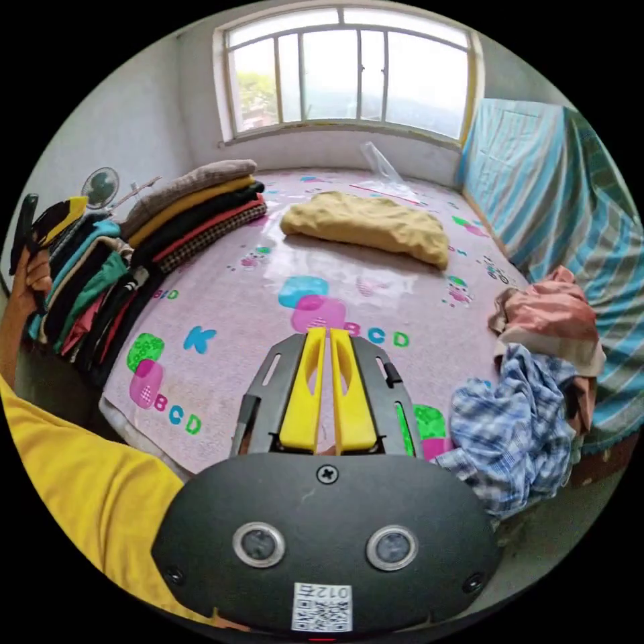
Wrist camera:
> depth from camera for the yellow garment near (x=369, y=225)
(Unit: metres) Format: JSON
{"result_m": 0.646}
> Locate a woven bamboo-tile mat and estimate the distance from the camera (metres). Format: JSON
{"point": null, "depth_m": null}
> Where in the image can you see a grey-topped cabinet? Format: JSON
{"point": null}
